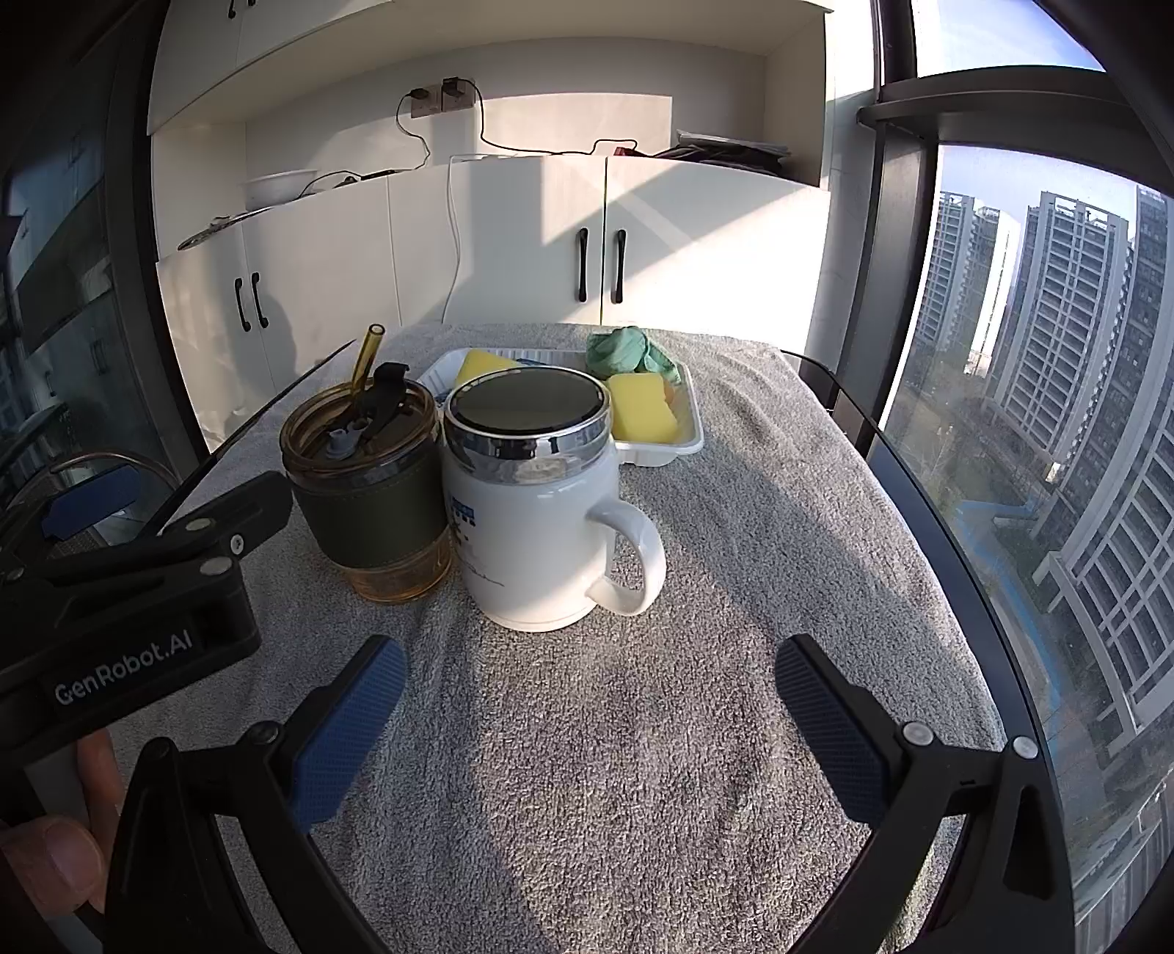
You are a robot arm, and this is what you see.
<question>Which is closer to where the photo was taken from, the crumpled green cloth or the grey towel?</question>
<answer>That would be the grey towel.</answer>
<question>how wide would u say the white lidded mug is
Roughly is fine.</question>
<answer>Roughly 8 centimeters.</answer>
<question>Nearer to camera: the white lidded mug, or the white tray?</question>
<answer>Looks like the white lidded mug.</answer>
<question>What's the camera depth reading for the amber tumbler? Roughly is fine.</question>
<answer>The amber tumbler sits about 19 centimeters away.</answer>
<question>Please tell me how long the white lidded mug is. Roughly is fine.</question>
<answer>Best guess, 14 centimeters.</answer>
